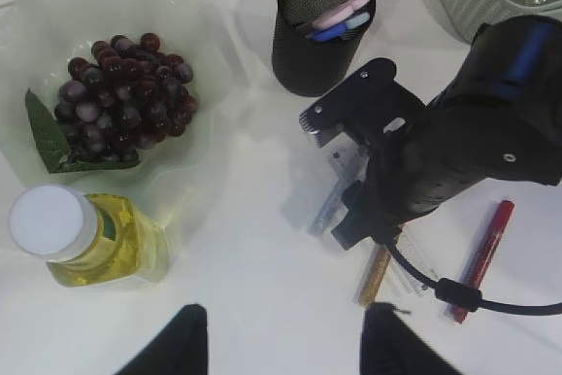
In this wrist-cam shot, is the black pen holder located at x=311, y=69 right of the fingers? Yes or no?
Yes
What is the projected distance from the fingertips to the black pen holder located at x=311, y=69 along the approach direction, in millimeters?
354 millimeters
